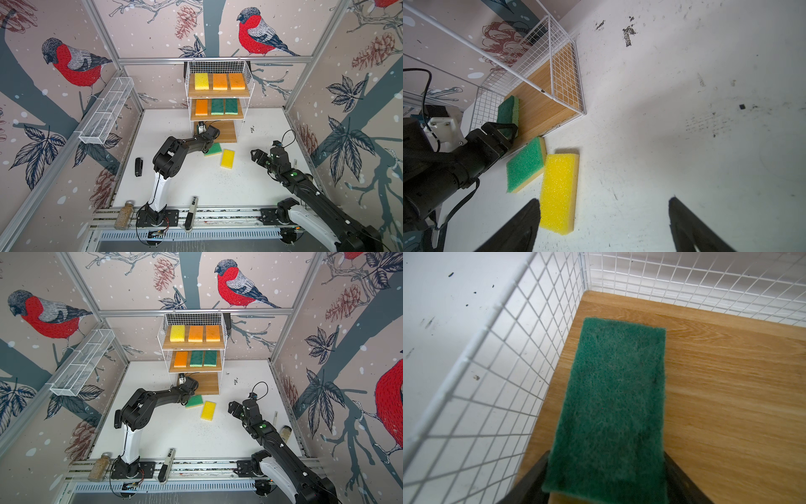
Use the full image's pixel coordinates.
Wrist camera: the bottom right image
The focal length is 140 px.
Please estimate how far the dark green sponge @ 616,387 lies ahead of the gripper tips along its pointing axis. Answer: Approx. 2.3 centimetres.
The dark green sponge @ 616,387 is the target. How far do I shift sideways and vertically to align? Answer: Right by 1.0 centimetres, up by 3.6 centimetres.
